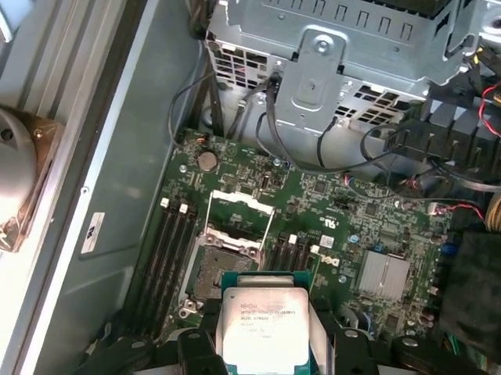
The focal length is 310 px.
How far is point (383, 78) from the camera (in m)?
0.257
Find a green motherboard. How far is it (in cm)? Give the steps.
Pixel: (369, 253)
Edge pixels: (150, 223), (428, 303)
Size in pixels = √((428 - 150)² + (303 - 223)²) = 289 px
Actual size ≈ 30.4 cm
Distance from the camera = focal length × actual size / size in pixels = 310 × 30.4 / 289 = 32.6 cm
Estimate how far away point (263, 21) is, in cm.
26.1
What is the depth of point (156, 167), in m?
0.310
